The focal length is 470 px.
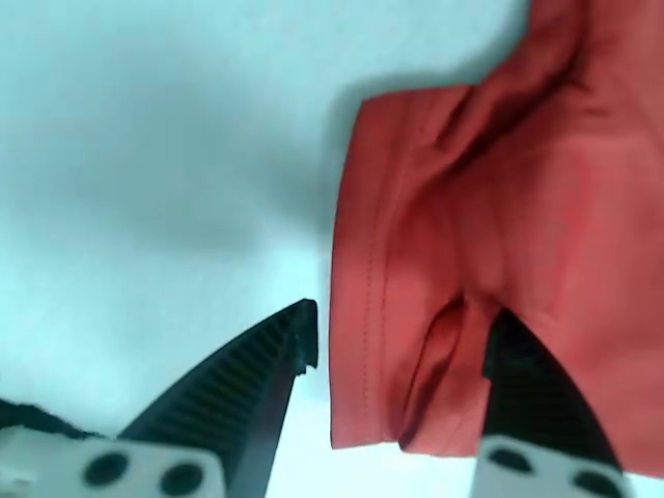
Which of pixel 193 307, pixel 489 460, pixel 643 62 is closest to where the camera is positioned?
pixel 489 460

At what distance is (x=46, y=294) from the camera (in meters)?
0.140

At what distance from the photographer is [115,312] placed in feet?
0.469

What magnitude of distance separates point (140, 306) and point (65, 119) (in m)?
0.056

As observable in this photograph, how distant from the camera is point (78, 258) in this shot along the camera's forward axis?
0.447 feet

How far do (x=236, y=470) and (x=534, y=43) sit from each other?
119 millimetres

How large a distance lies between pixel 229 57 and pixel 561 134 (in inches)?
3.39

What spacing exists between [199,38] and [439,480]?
6.58 inches

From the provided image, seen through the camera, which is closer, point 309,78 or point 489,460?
point 489,460

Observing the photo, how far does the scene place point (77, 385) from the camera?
0.151 metres

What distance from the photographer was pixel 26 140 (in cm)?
12.4

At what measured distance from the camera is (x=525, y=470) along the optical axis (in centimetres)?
7.5

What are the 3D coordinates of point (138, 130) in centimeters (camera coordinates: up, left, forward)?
(3.2, 5.4, 12.5)

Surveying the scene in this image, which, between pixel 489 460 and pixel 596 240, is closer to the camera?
pixel 489 460

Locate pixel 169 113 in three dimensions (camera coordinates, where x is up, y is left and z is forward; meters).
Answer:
(0.036, 0.046, 0.124)

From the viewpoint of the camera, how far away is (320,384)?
15.8 cm

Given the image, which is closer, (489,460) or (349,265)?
(489,460)

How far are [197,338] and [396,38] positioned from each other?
105 mm

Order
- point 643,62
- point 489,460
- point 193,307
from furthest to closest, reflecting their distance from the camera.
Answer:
point 193,307, point 643,62, point 489,460

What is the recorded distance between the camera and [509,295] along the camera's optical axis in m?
0.132

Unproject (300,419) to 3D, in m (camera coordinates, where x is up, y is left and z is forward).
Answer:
(-0.059, 0.015, 0.162)

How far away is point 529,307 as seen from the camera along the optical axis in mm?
132

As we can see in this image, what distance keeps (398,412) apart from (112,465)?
9.7 centimetres
